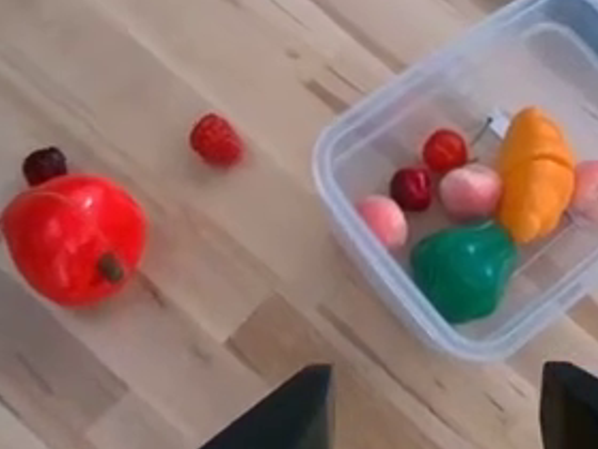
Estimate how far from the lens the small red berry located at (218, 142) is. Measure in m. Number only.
0.363

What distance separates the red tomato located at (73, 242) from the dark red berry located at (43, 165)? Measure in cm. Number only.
6.2

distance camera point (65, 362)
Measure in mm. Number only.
342

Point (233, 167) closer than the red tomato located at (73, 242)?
Nope.

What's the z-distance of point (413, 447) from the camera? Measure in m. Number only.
0.336

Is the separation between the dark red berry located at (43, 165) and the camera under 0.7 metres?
Yep.

